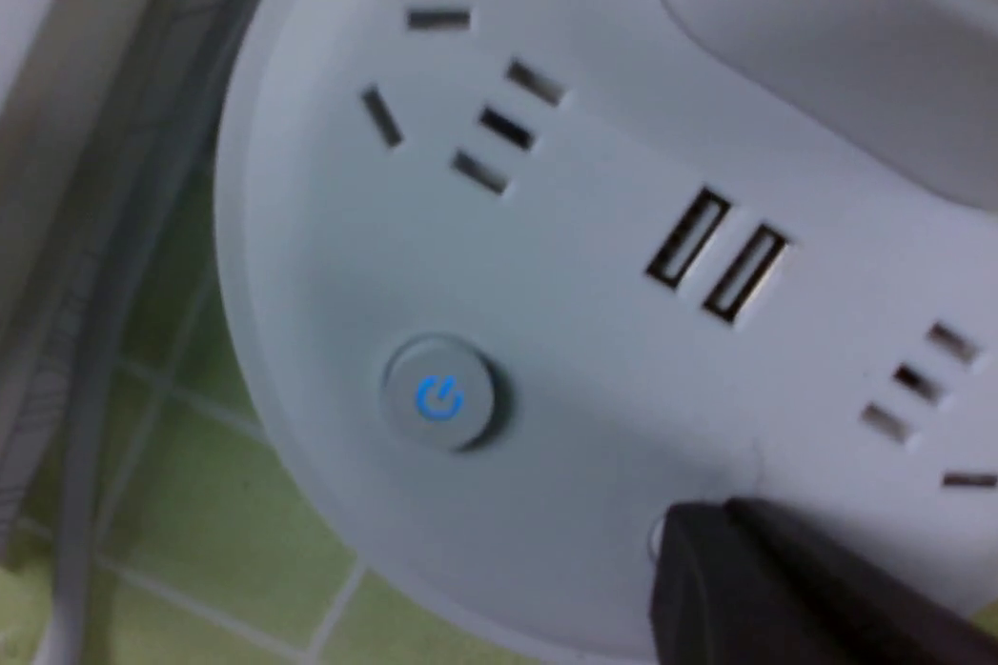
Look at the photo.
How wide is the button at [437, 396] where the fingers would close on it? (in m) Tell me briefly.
I'd estimate 0.015 m.
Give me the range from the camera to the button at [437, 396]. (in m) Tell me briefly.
The button at [437, 396] sits about 0.118 m away.
